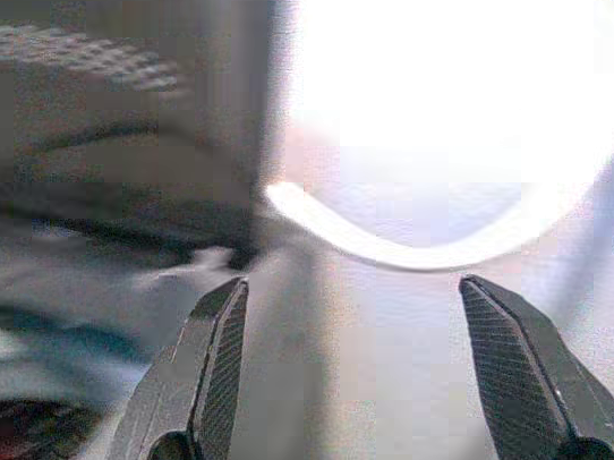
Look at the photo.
[request] Can you tell if the surface at (410, 50) is closer to the camera than the surface at (333, 363)?
A) Yes
B) No
[reply] A) Yes
[request] Can you tell me whether the surface at (608, 311) or the surface at (239, 66) is closer to the camera?
A) the surface at (239, 66)
B) the surface at (608, 311)
[reply] A) the surface at (239, 66)
[request] How far is the surface at (316, 10) from where the picture was taken?
A) 444 mm
B) 203 mm
[reply] A) 444 mm
[request] What's the distance from my viewpoint to the surface at (216, 377)?
A) 169 mm
B) 79 mm
C) 37 mm
[reply] B) 79 mm
[request] How far from the camera would you say the surface at (598, 314) is?
A) 441 mm
B) 875 mm
[reply] A) 441 mm
